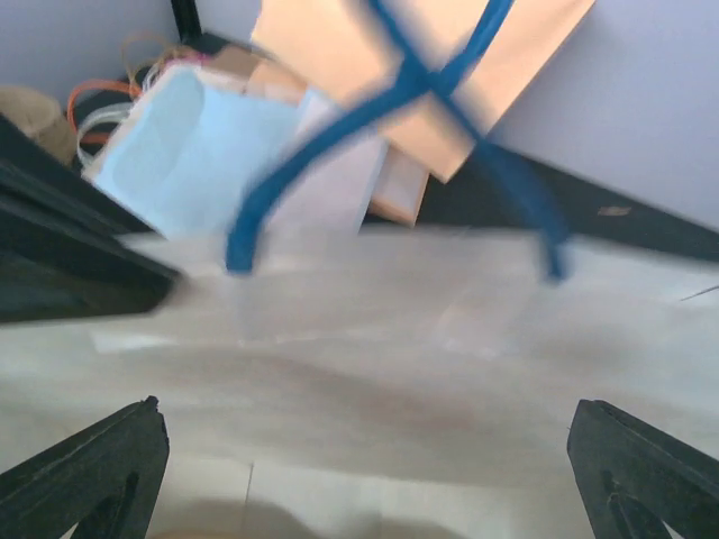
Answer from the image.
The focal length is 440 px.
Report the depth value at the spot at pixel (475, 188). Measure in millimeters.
around 538 millimeters
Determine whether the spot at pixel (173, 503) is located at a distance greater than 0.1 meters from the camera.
yes
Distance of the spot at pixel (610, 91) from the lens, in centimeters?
around 49.9 centimeters
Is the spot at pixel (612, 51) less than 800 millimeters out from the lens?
yes
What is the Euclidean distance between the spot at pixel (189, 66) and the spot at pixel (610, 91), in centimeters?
around 52.2 centimeters
